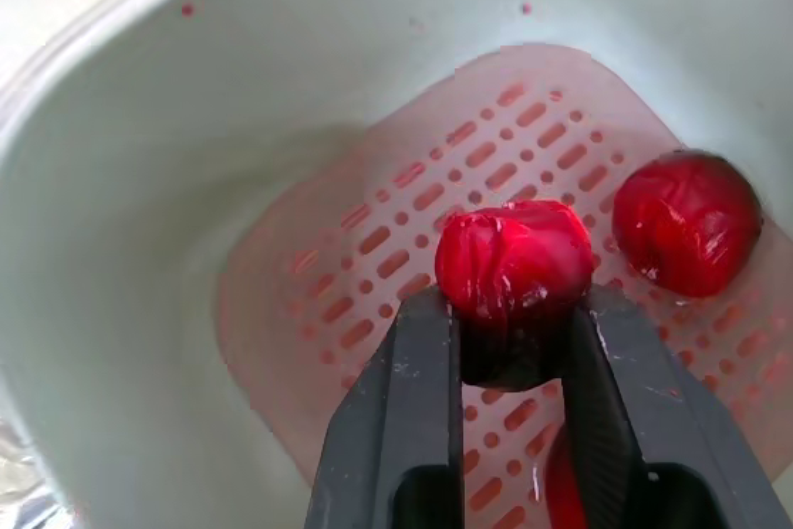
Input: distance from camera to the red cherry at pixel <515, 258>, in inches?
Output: The depth is 3 in.
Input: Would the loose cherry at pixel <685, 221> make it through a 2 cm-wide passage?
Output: No
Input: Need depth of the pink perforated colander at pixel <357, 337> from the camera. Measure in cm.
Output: I'd say 13 cm.
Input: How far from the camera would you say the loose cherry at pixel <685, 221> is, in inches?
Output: I'd say 5 in.
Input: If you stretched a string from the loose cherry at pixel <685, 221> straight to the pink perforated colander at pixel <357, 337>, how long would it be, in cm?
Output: Close to 8 cm.
